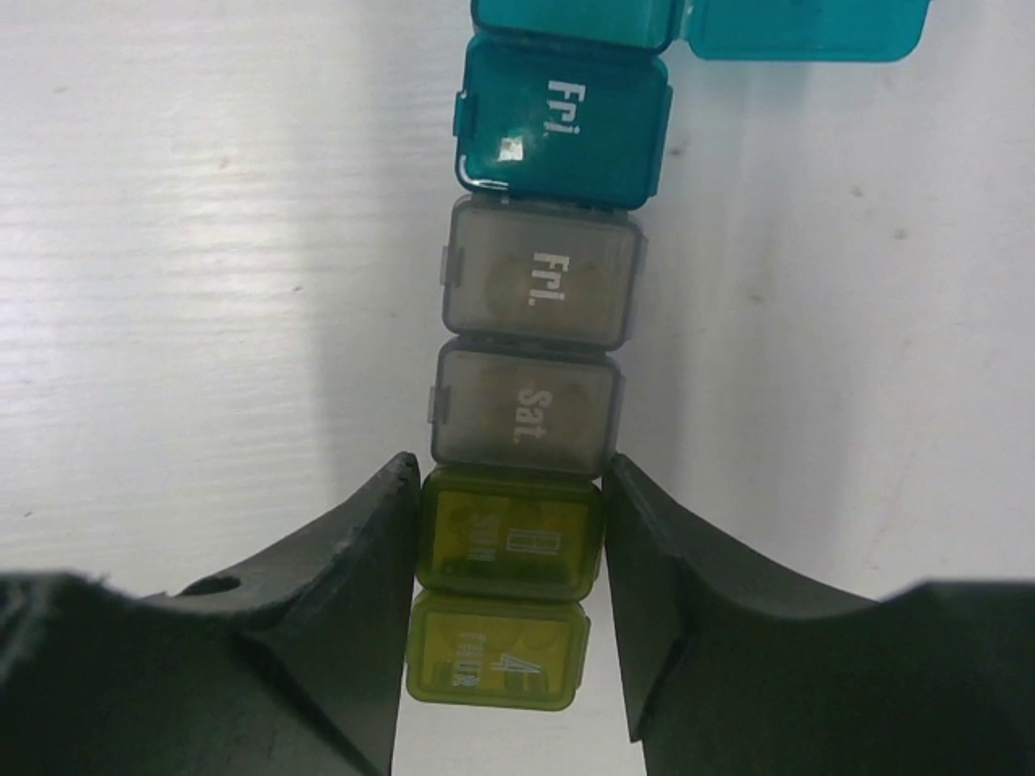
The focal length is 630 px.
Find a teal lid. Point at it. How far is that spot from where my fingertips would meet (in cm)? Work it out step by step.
Where the fingertips would meet: at (513, 467), depth ≈ 14.9 cm
Teal lid: at (835, 31), depth ≈ 10.8 cm
Forward = object depth - fingertip depth = 10.8 - 14.9 = -4.1 cm
Right of the fingertips ≈ 5.6 cm
Down from the fingertips ≈ -8.0 cm
Distance = sqrt(forward^2 + right^2 + down^2) = sqrt((-4.1)^2 + 5.6^2 + (-8.0)^2) = 10.6 cm
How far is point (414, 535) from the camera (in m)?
0.13
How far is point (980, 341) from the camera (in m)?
0.17
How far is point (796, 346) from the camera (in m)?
0.17
